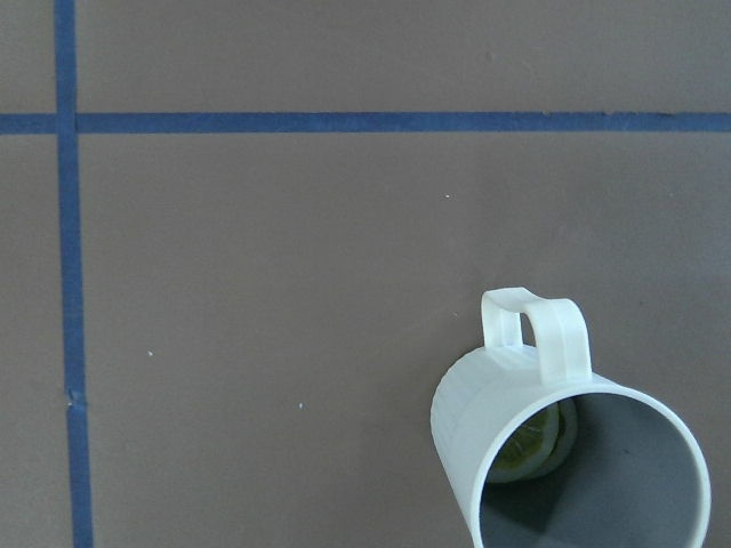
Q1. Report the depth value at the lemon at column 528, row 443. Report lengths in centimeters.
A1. I'd estimate 25.6 cm.

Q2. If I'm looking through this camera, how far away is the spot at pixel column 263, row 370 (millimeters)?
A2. The depth is 263 mm.

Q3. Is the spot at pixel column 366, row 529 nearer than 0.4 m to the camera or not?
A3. yes

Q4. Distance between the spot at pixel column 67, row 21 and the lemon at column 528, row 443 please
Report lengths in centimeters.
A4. Estimated: 29.8 cm.

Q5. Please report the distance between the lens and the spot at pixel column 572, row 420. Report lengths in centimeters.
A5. Roughly 25.4 cm.

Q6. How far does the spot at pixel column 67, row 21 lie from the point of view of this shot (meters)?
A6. The depth is 0.250 m.

